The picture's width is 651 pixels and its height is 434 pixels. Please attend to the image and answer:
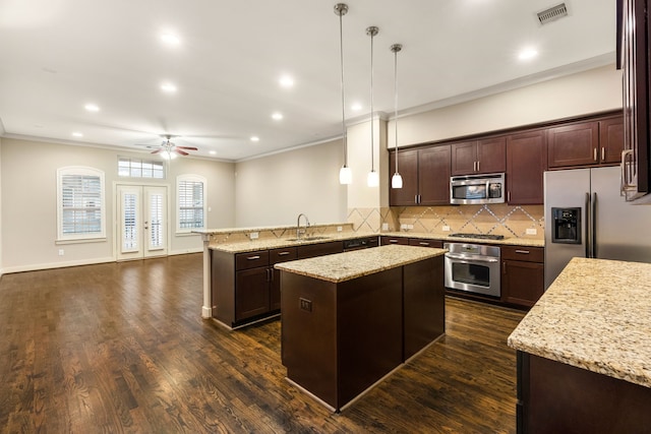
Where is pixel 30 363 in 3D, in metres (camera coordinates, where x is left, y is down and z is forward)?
(2.57, 1.27, 2.66)

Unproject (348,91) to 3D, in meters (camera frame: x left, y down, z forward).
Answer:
(-0.32, -1.77, 4.33)

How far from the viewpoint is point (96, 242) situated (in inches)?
291

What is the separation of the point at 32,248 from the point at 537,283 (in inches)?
370

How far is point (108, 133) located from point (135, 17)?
480cm

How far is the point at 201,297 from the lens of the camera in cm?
463

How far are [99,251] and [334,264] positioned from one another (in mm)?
7579

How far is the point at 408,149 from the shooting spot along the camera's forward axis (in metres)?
5.28

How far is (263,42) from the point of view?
3.03m

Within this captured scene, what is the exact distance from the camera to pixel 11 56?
3234 mm

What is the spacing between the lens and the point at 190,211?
30.1 feet

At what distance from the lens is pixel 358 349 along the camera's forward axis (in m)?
2.14

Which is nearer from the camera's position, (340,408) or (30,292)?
(340,408)

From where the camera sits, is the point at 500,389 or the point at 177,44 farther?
the point at 177,44

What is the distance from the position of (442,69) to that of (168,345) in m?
4.29

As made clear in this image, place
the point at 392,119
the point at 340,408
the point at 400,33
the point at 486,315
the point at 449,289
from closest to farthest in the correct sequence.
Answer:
the point at 340,408 → the point at 400,33 → the point at 486,315 → the point at 449,289 → the point at 392,119

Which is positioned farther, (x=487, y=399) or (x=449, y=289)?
(x=449, y=289)

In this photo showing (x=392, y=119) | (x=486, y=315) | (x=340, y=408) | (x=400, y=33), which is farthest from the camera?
(x=392, y=119)

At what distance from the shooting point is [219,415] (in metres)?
1.98

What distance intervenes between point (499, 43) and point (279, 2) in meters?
2.22

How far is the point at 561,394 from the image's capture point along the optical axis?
943 millimetres

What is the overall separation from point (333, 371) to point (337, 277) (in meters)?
0.63

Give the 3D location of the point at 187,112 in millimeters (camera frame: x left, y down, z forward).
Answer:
(2336, -1776, 5184)
